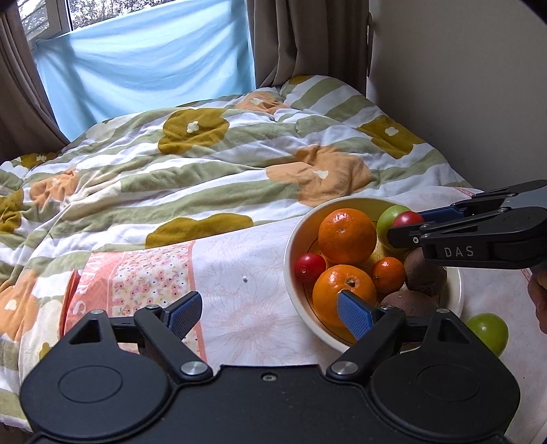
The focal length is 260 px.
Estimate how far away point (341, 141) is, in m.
0.716
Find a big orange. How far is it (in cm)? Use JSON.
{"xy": [347, 236], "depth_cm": 23.6}
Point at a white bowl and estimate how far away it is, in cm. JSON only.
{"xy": [296, 301], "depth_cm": 21.6}
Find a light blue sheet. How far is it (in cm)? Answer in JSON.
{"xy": [147, 75], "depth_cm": 102.1}
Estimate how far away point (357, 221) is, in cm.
24.2
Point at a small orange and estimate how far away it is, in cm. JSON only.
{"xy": [388, 275], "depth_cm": 22.4}
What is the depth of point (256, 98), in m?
0.980
